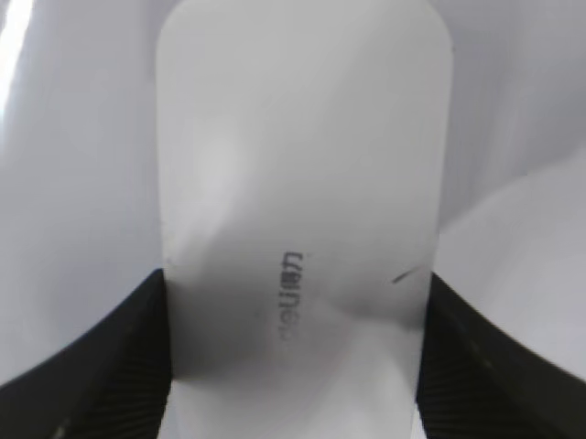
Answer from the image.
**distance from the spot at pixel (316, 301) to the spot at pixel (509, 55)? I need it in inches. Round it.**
~4 inches

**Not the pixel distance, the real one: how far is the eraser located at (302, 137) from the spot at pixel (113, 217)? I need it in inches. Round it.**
~3 inches

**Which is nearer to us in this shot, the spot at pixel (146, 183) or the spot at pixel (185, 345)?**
The spot at pixel (185, 345)

